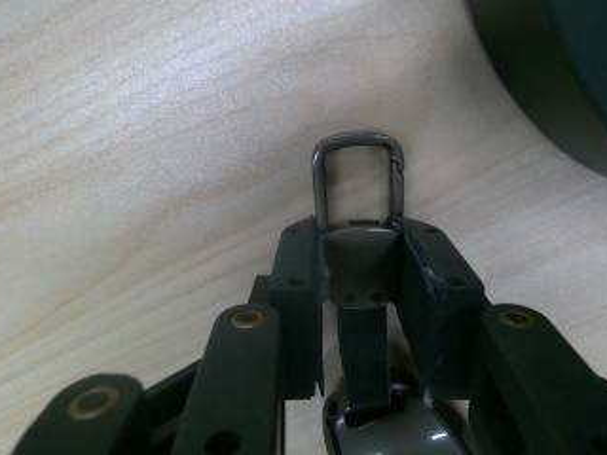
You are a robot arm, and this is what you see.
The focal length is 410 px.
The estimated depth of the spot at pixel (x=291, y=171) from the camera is 101 millimeters.
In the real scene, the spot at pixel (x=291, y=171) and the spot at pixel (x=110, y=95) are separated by 45 millimeters, point to point.
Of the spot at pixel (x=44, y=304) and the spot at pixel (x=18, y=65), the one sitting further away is the spot at pixel (x=44, y=304).
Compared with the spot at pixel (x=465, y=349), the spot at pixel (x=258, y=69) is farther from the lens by 20 millimeters.
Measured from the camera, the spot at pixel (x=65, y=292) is 115 millimeters away.
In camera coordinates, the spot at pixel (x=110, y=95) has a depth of 97 millimeters.
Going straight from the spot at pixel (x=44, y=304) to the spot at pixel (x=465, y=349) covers 110 millimeters.
